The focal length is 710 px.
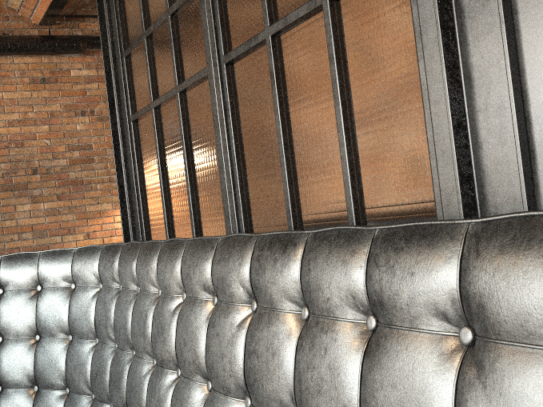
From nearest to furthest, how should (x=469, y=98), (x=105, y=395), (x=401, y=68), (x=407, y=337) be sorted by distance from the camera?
(x=407, y=337), (x=469, y=98), (x=401, y=68), (x=105, y=395)

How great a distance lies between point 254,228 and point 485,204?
3.33ft

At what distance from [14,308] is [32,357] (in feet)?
0.64

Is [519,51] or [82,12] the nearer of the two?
[519,51]

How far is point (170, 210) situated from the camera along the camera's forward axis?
298 centimetres

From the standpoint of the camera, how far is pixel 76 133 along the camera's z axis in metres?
7.35

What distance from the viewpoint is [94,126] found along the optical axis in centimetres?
745

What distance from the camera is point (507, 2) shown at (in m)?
1.27

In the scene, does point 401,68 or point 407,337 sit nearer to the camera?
point 407,337

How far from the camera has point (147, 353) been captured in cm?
179

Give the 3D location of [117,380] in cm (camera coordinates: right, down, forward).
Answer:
(-43, 50, 196)

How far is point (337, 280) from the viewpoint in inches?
40.7

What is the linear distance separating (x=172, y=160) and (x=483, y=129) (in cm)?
173

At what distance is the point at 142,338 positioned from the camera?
5.92 ft

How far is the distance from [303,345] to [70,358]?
4.68ft

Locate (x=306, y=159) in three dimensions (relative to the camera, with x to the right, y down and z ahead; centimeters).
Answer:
(10, -12, 197)

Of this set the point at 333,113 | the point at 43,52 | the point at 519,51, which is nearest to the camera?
the point at 519,51

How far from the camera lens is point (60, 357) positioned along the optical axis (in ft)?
7.70

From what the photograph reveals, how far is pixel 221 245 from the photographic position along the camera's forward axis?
145 cm

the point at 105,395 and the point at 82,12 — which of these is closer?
the point at 105,395

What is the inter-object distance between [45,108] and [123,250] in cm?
559

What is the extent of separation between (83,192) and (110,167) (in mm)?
398

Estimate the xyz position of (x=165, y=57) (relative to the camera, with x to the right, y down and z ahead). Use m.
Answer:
(-0.43, -0.59, 2.86)
